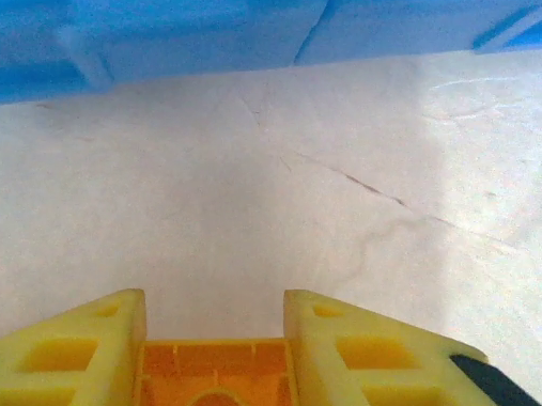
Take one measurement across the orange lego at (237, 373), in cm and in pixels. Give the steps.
Physical size: about 2.6 cm
Edge pixels: (143, 373), (288, 373)
Apparent size = 288 - 143 = 145 px
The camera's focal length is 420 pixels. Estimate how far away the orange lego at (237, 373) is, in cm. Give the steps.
Depth = focal length * physical size / apparent size = 420 * 2.6 / 145 = 7.5 cm
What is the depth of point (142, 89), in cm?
11.9
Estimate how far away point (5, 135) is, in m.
0.118
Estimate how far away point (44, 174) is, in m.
0.116
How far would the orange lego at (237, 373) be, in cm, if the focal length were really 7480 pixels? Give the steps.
Depth = focal length * physical size / apparent size = 7480 * 2.6 / 145 = 134.1 cm
